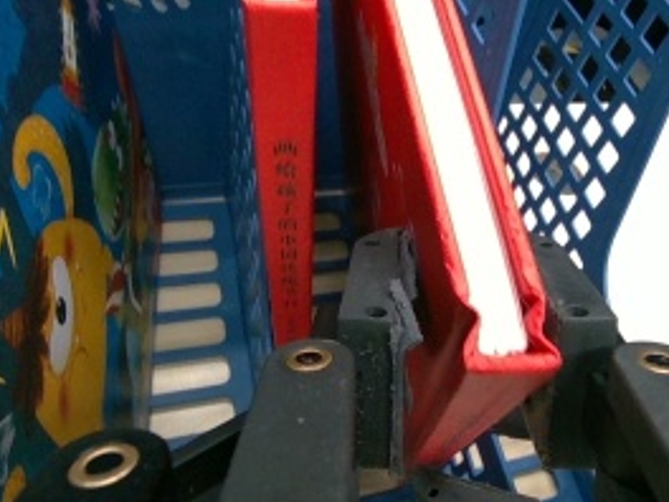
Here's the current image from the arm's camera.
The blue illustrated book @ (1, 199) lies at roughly 14.8 cm from the camera.
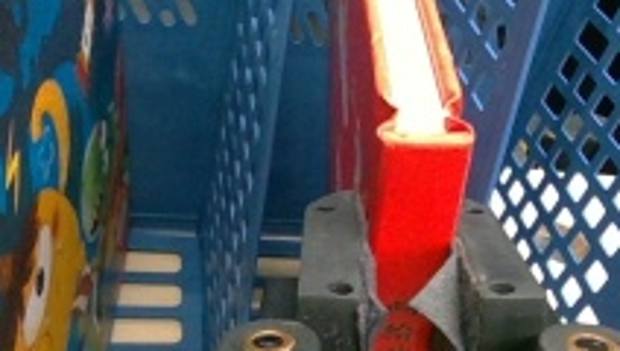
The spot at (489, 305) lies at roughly 7.5 cm from the camera.
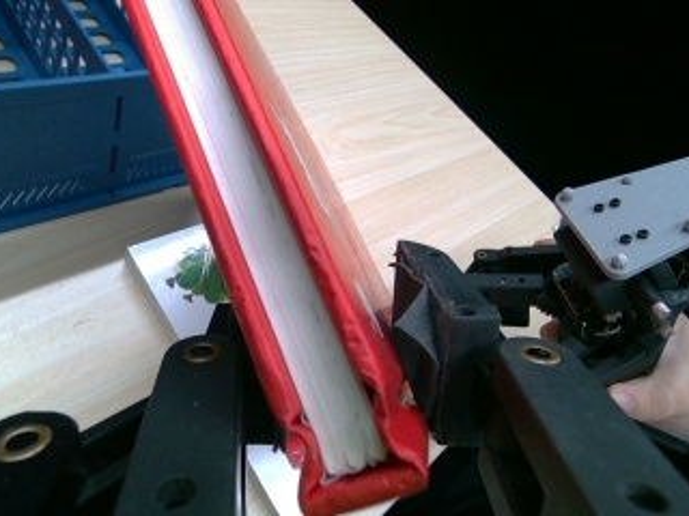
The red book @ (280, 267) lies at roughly 7.6 cm from the camera.
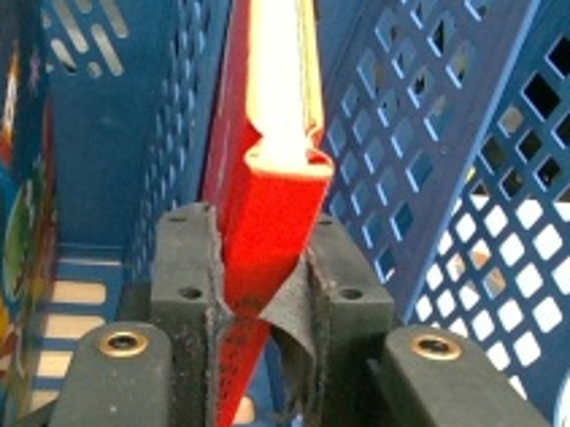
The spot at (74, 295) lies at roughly 32.9 cm from the camera.
